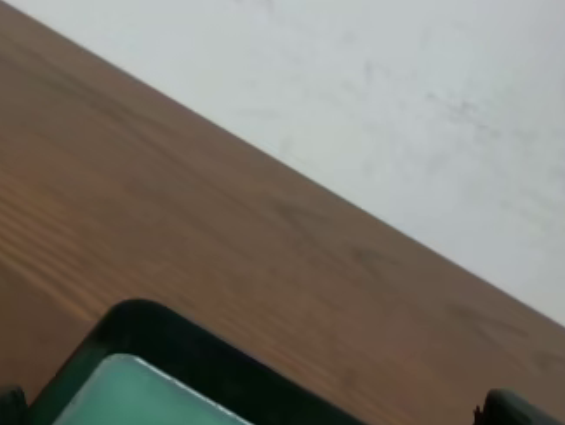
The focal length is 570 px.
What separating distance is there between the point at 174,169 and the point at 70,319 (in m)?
0.21

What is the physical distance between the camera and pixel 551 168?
1.878ft

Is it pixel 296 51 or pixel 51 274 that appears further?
pixel 296 51

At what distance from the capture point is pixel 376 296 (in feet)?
1.62

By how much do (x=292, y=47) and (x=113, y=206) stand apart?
26.4 centimetres

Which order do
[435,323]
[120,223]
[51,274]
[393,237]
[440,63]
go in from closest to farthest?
1. [51,274]
2. [120,223]
3. [435,323]
4. [440,63]
5. [393,237]

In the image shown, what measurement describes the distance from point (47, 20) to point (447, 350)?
0.53 meters

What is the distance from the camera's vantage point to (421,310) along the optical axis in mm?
511

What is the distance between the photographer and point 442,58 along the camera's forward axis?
550 mm

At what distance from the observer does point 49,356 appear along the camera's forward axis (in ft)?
0.93

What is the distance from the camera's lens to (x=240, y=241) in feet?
1.50

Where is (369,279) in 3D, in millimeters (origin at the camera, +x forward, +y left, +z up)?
(508, -76, -60)

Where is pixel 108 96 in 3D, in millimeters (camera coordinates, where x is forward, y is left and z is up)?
(547, 171, 113)

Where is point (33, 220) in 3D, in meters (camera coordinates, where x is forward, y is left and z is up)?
(0.357, 0.161, -0.005)

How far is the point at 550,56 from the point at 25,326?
1.630 feet

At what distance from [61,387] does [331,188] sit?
41.1cm

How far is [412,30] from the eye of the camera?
0.55 m

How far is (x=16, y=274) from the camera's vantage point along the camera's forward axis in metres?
0.31

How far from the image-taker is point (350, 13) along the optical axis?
1.801 ft

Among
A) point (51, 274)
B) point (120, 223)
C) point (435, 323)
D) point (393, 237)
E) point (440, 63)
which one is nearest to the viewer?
point (51, 274)

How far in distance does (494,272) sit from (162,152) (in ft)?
1.25

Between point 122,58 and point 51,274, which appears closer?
point 51,274
